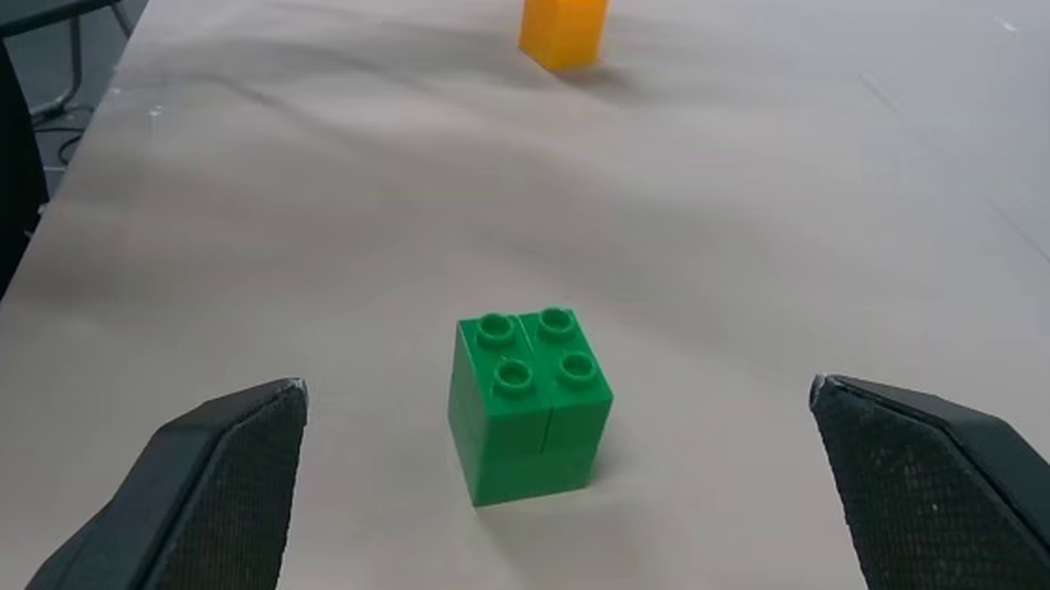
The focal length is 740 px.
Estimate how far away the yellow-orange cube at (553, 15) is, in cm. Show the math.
True size: about 3.8 cm
Endpoints: (523, 11), (602, 22)
Apparent size = sqrt((602 - 523)^2 + (22 - 11)^2) = 80 px
Depth = focal length * true size / apparent size = 740 * 3.8 / 80 = 35.1 cm
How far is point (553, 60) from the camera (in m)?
0.353
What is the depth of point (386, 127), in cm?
30.0
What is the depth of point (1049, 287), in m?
0.270
